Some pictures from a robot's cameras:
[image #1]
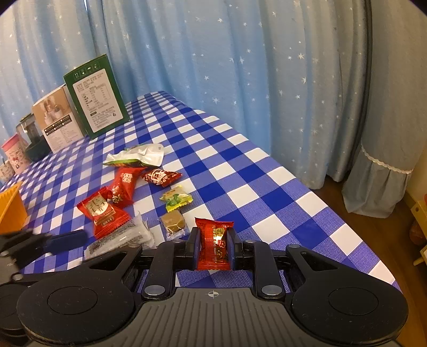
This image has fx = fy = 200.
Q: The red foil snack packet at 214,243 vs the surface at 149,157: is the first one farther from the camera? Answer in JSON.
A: {"estimate": false}
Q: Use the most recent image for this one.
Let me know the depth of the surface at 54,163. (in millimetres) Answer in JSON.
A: {"estimate_mm": 435}
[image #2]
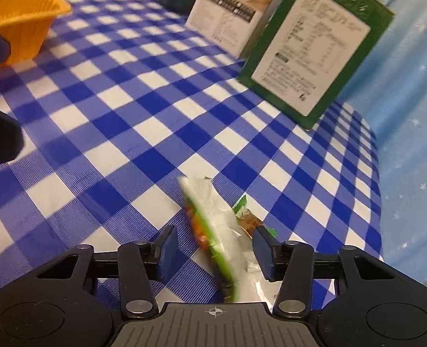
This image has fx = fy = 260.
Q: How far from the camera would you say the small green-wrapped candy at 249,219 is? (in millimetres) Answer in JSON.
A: {"estimate_mm": 184}
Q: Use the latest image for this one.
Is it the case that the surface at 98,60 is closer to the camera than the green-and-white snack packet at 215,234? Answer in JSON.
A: {"estimate": false}
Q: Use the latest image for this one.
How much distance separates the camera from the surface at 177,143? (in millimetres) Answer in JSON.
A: {"estimate_mm": 229}
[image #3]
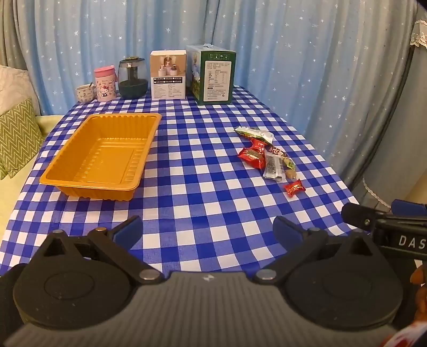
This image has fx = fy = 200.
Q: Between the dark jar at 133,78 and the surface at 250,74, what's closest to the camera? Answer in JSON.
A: {"estimate": "dark jar at 133,78"}
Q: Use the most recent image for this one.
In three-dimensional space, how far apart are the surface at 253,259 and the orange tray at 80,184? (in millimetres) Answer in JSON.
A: {"estimate_mm": 311}
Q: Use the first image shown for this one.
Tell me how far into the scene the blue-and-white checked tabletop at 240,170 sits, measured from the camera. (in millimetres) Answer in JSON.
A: {"estimate_mm": 262}
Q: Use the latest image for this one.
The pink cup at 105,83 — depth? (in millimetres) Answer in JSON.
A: {"estimate_mm": 684}
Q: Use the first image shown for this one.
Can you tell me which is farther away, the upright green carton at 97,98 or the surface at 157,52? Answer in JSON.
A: {"estimate": "surface at 157,52"}
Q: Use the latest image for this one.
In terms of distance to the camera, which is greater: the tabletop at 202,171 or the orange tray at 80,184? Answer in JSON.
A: {"estimate": "tabletop"}
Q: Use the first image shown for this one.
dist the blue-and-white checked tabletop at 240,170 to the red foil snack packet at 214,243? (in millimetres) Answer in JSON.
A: {"estimate_mm": 146}
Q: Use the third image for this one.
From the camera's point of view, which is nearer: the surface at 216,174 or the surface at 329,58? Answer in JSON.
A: {"estimate": "surface at 216,174"}
